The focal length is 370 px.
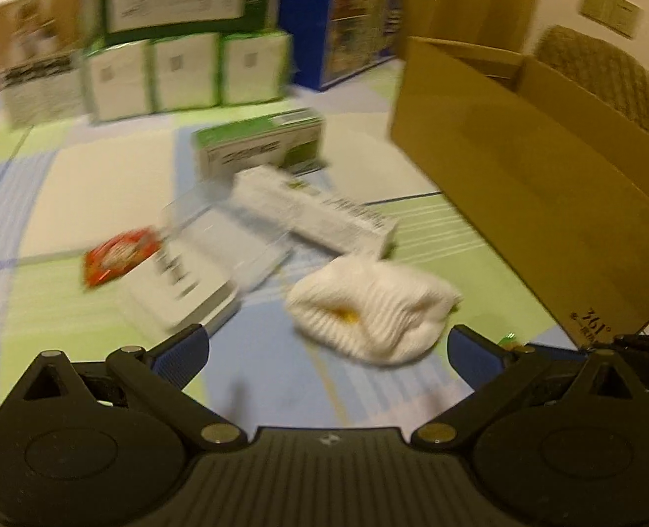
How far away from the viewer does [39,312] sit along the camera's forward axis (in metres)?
0.209

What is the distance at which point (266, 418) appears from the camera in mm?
194

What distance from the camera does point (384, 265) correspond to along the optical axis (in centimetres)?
22.1

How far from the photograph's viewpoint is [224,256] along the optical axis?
0.272 m

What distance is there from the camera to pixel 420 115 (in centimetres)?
35.3

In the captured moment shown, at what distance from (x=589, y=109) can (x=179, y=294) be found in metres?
0.484

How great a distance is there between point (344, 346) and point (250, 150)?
179 millimetres

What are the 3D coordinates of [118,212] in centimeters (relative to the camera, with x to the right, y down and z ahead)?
(-18.1, -4.2, 28.6)

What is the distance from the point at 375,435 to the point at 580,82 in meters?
0.955

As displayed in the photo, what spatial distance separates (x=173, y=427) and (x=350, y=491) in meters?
0.038

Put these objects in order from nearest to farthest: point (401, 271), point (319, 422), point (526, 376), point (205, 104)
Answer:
point (526, 376), point (319, 422), point (401, 271), point (205, 104)

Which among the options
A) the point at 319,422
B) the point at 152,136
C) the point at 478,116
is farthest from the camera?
the point at 152,136

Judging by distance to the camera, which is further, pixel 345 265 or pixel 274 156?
pixel 274 156

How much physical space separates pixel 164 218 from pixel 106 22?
0.826 feet

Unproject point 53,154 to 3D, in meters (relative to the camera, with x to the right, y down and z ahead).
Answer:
(-0.312, -0.118, 0.327)

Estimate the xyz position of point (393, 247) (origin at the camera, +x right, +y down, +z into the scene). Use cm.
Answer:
(5.7, -1.3, 30.2)

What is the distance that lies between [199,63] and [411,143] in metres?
0.265

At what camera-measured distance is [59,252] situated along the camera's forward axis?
247mm

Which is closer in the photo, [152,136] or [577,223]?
[577,223]

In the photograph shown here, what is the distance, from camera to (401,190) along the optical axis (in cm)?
35.6

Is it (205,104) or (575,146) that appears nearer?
(575,146)

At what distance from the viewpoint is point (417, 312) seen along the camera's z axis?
20.9 cm

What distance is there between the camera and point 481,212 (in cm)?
31.6
